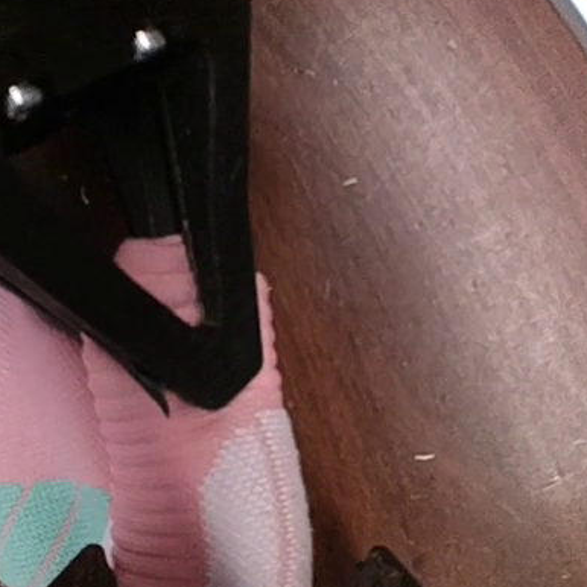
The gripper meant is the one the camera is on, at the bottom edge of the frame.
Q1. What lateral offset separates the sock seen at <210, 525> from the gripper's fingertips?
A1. left 0.4 centimetres

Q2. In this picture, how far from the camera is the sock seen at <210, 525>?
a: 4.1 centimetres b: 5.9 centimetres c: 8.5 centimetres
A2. c

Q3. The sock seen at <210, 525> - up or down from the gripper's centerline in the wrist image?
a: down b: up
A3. b

